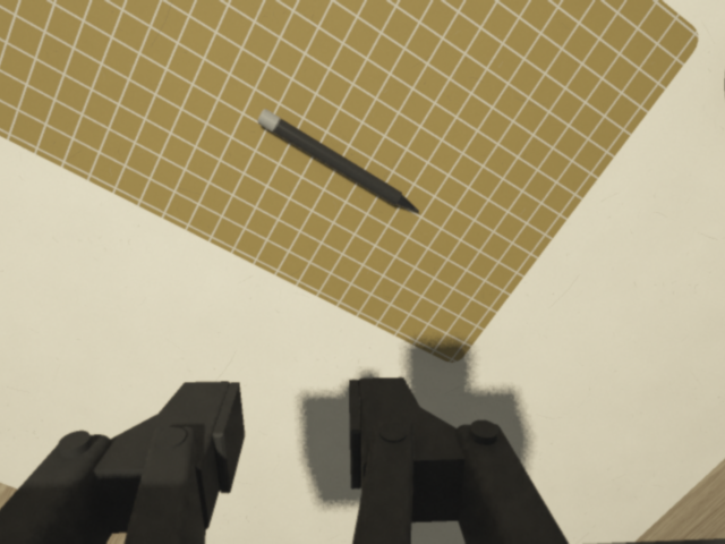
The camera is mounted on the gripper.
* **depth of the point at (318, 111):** 309 mm
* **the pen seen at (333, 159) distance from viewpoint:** 311 mm
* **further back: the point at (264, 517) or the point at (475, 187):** the point at (264, 517)
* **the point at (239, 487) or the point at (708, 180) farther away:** the point at (239, 487)
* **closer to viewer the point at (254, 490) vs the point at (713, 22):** the point at (713, 22)
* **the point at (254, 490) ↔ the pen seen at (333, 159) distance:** 283 mm
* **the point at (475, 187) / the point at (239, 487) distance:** 305 mm
